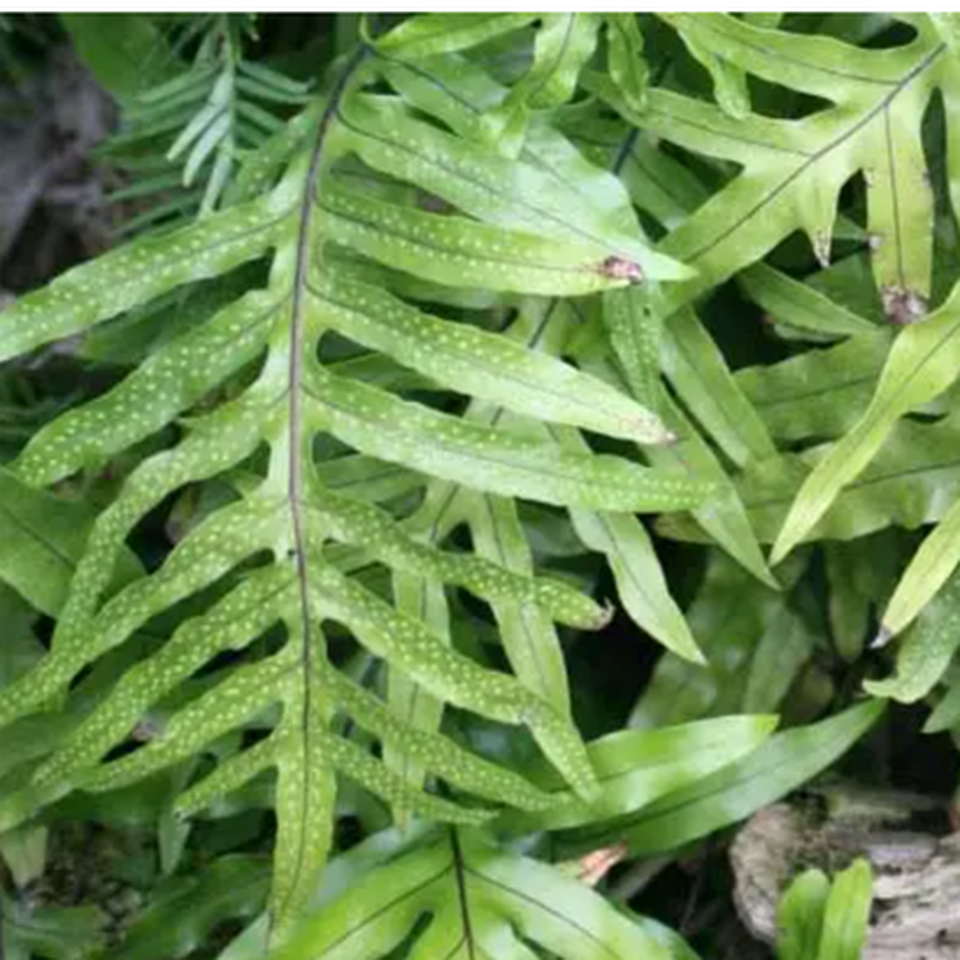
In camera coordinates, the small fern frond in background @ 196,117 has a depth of 38.7 in.
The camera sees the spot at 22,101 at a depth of 47.3 in.
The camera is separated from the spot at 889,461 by 37.8 in.
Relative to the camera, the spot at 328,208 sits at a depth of 36.7 in.
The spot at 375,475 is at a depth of 38.1 in.
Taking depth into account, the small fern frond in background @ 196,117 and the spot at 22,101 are 9.8 in apart.
